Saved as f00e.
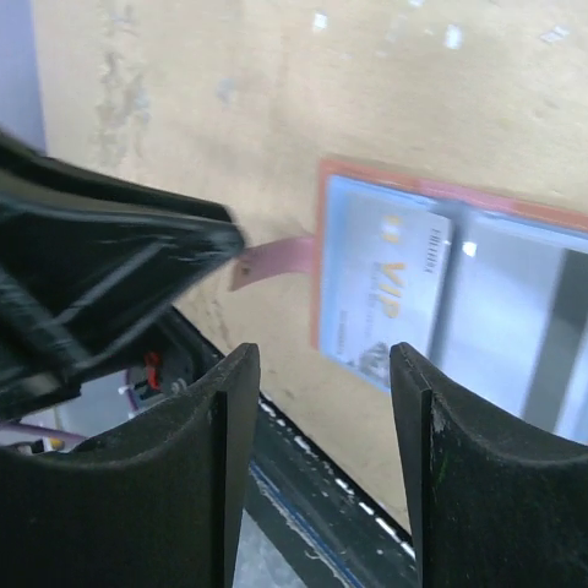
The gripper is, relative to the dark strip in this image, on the left.
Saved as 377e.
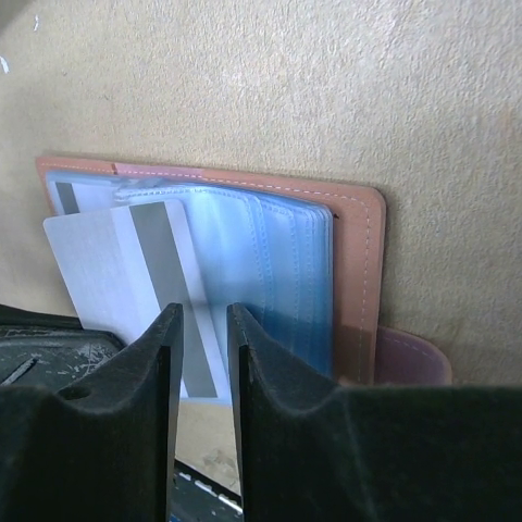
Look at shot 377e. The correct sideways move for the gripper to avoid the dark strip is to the right.
